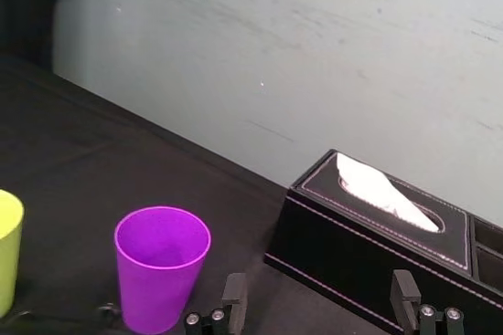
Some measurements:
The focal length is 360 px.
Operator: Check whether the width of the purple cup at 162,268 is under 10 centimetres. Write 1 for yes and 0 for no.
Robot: 1
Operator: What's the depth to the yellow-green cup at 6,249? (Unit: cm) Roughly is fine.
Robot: 22 centimetres.
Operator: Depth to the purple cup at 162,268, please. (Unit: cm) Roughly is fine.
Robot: 23 centimetres.
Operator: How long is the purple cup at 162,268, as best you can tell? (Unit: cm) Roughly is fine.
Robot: 9 centimetres.
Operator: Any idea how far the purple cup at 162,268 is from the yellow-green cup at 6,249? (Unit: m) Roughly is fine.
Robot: 0.09 metres.
